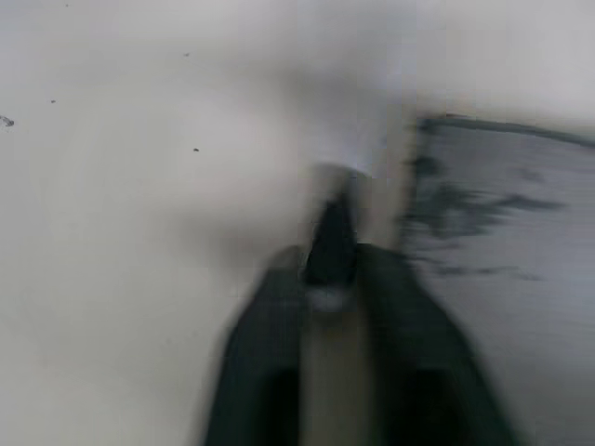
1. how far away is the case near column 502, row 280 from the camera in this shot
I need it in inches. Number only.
3.4
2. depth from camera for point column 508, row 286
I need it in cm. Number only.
8.7
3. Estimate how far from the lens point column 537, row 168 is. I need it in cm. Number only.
9.7
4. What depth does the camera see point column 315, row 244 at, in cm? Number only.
9.1
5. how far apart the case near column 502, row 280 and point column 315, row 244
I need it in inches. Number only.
1.8
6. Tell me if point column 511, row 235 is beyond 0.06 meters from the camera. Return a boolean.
True
